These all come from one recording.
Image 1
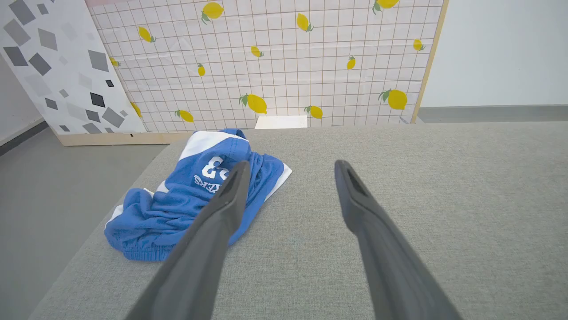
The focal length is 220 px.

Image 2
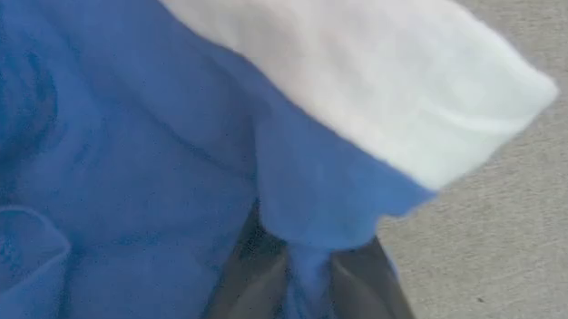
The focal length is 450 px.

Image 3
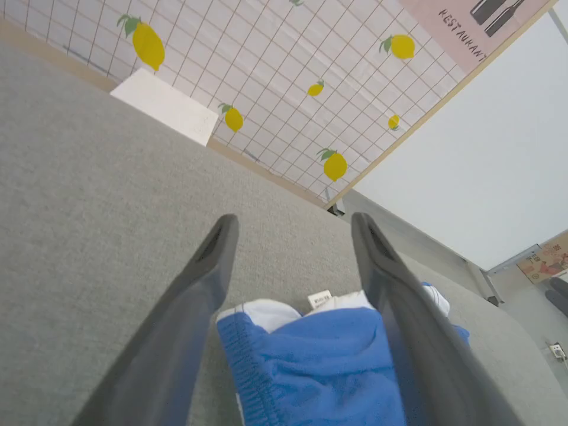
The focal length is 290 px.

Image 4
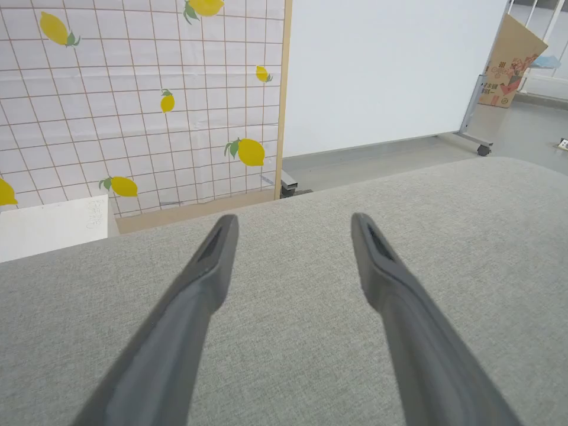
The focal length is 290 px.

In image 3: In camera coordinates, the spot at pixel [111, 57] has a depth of 0.666 m.
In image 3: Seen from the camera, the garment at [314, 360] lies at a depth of 0.161 m.
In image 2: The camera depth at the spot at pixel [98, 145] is 0.129 m.
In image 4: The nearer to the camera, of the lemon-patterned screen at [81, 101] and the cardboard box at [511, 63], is the lemon-patterned screen.
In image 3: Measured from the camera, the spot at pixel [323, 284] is 0.280 m away.
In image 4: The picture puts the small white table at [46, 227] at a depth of 0.579 m.
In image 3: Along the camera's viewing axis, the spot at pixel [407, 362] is 0.064 m out.
